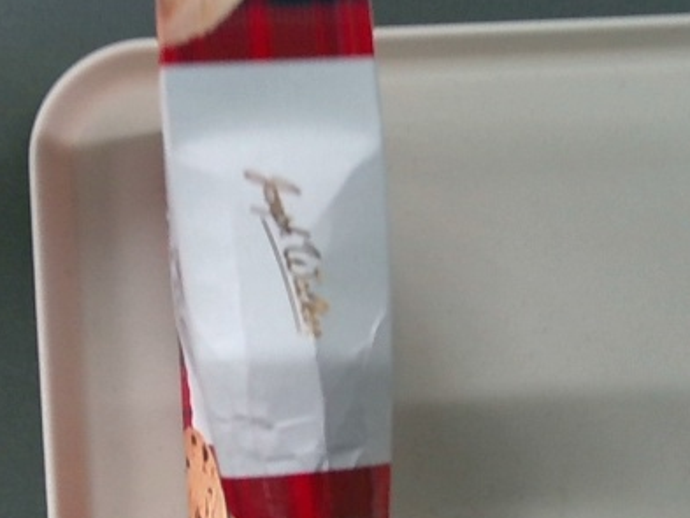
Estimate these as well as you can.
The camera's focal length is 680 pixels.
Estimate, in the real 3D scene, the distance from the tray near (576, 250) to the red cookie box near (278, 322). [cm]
I get 13.4 cm.
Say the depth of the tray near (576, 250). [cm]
Close to 21.2 cm.
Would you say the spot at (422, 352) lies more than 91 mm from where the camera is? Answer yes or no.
Yes.
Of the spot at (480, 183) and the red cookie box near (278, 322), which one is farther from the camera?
The spot at (480, 183) sits farther back.
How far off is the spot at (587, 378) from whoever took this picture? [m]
0.202 m or so.
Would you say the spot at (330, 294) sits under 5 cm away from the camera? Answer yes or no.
No.
